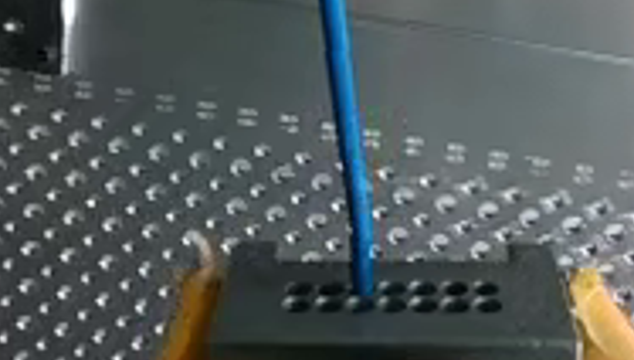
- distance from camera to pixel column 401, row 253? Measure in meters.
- Approximately 0.490 m.
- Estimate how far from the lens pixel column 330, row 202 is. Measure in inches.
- Approximately 19.3 in.
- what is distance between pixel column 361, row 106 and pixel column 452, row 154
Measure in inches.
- Approximately 1.9 in.
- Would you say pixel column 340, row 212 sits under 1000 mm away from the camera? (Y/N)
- Y.
